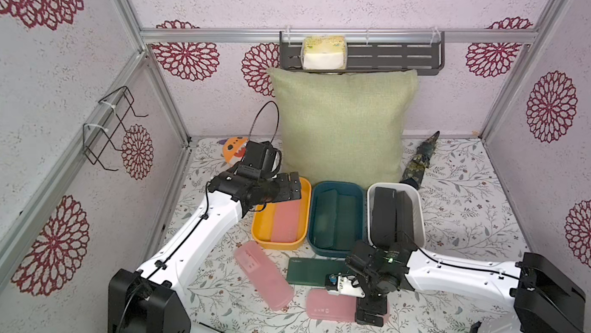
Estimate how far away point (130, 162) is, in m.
0.94
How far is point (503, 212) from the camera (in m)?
1.03
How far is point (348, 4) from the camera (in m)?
0.90
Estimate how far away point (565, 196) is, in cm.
88.8
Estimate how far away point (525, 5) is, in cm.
91.2
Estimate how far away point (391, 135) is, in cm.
92.4
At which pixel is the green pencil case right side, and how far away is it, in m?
(325, 200), 1.024 m
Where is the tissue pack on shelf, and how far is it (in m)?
(319, 52), 0.921 m
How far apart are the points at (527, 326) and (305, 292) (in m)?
0.54
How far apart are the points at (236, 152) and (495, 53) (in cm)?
91.5
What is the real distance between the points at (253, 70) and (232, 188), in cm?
61.9
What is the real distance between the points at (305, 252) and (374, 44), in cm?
66.2
